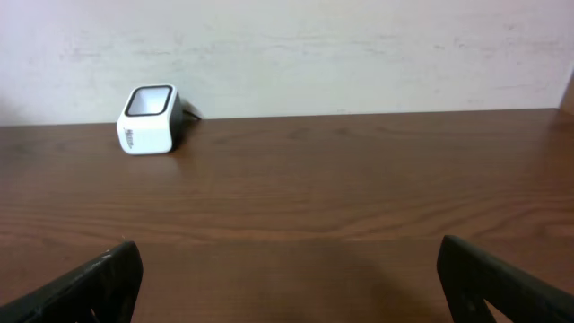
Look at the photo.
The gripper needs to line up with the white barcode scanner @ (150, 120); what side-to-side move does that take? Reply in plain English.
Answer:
Just about 22.1 centimetres to the left.
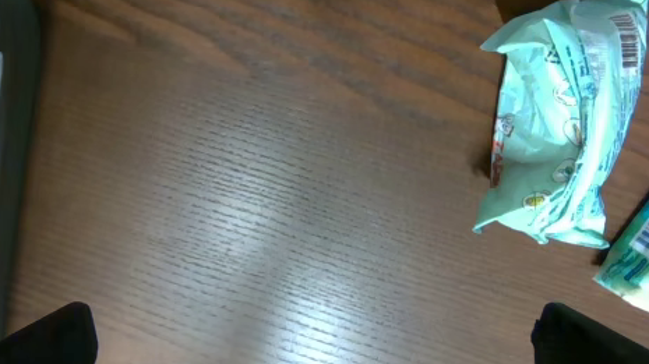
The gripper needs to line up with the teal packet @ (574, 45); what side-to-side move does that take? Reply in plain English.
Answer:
Just about 10.7 centimetres to the right.
